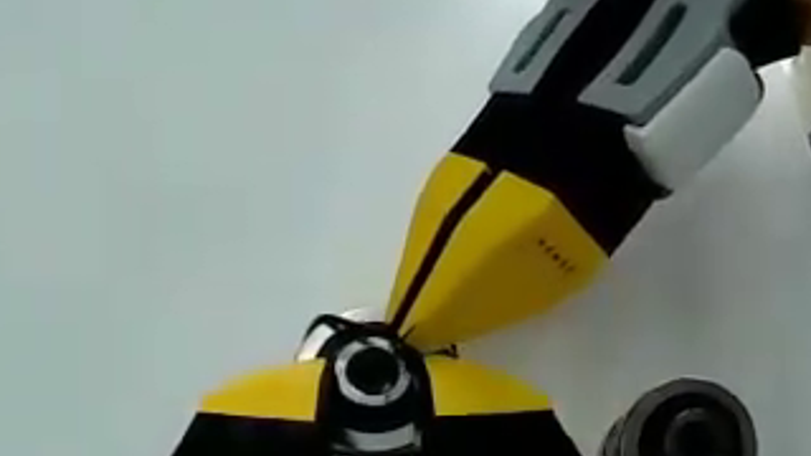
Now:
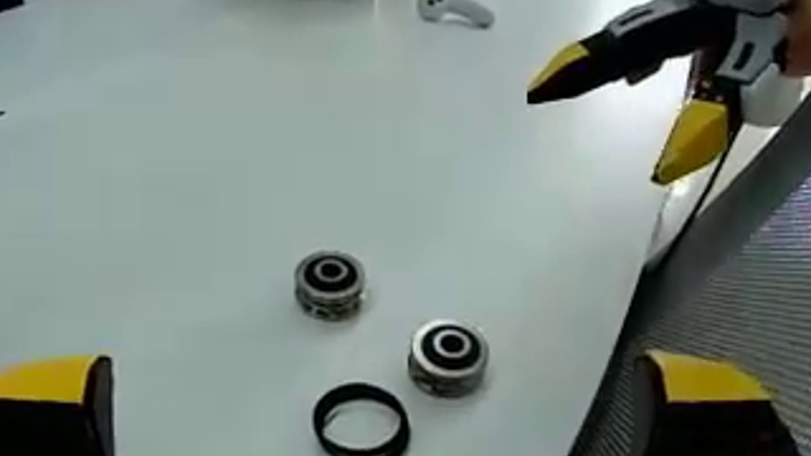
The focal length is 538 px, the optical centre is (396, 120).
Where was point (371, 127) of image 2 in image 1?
[335, 2]
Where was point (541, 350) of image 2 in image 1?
[776, 355]
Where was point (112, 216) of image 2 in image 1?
out of view
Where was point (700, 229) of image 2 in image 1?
out of view
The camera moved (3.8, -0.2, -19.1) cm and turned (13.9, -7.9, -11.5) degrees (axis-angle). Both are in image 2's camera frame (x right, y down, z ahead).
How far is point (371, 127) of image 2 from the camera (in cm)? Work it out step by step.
Same point in image 1: (335, 2)
Lens distortion: small
Without the rotation = (335, 2) rotated by (-13.9, 7.9, 11.5) degrees = (421, 132)
Disparity in x = 421 − 371 = 50 px
Pixels from centre = 421 − 396 = 25 px
Depth = (focal length × move right − pixels from centre × move ahead) ÷ disparity = (538 × 3.8 − 25 × (-19.1)) ÷ 50 = (2044.4 − (-477.5)) ÷ 50 = 2521.9 ÷ 50 = 50.4 cm
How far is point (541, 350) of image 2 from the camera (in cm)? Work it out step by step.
Same point in image 1: (776, 355)
Lens distortion: too large to triangulate
Depth by eye ≈ 28.2 cm
